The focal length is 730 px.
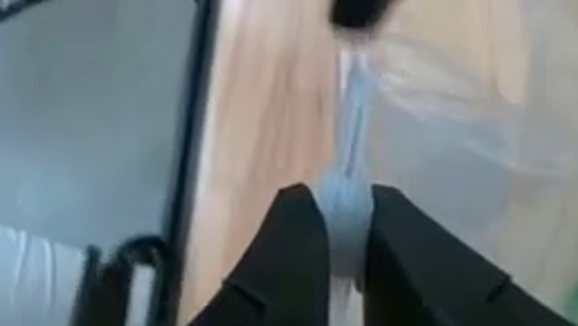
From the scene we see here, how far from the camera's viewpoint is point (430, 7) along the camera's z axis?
0.289 meters

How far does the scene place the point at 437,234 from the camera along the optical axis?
0.085 meters

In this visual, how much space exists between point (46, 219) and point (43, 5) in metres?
0.801

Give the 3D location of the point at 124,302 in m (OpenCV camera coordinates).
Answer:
(-0.065, 0.055, 0.293)

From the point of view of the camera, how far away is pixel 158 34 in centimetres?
176.6

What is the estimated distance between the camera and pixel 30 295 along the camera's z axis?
0.659 m

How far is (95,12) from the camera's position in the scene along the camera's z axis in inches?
79.03

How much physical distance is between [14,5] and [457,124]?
235.2 centimetres

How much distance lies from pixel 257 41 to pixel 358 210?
257 millimetres

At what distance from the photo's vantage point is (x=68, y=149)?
180.8 cm

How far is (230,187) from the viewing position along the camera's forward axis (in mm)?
315

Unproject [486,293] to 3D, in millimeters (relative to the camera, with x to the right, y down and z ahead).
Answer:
(19, 12, 71)

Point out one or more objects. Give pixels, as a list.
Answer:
- clear wrapper [342,180]

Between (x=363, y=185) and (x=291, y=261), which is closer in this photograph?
(x=291, y=261)

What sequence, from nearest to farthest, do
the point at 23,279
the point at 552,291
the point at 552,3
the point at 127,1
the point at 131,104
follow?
the point at 552,291 < the point at 552,3 < the point at 23,279 < the point at 131,104 < the point at 127,1

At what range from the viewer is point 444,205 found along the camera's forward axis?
244mm

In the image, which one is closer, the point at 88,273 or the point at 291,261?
the point at 291,261

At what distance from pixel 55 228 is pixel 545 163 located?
1613 millimetres
